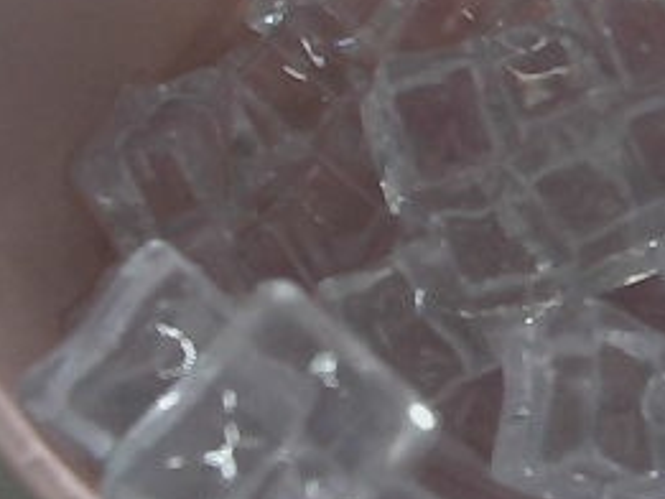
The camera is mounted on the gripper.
From the viewpoint of this photo, pixel x=322, y=454 is 4.7 inches away.
Along the camera's viewing axis, pixel x=444, y=240 is 7.9 inches out.
From the lens, pixel x=179, y=459 is about 4.5 inches away.
Along the camera's viewing axis, pixel x=373, y=304 is 7.7 inches out.
Relative to the camera, pixel x=215, y=243 sits at a depth of 7.8 inches.
Pixel x=154, y=133 is at a depth of 7.7 inches.
Relative to the camera, pixel x=103, y=70 sits at a depth of 7.6 inches.
